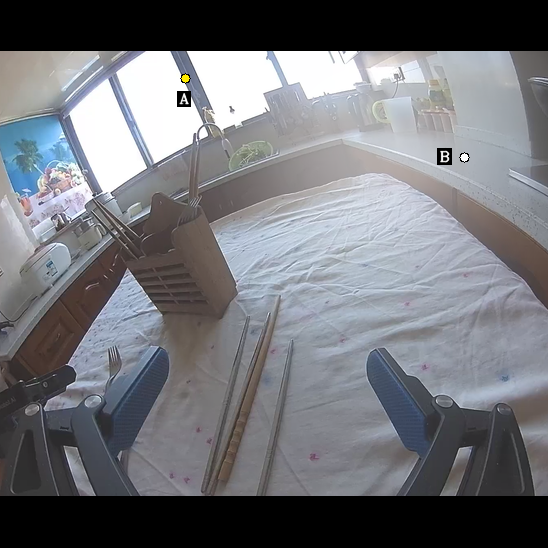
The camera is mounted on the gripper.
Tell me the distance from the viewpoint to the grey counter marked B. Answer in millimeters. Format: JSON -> {"estimate_mm": 404}
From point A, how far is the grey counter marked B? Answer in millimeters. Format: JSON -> {"estimate_mm": 2057}
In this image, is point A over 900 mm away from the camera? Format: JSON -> {"estimate": true}
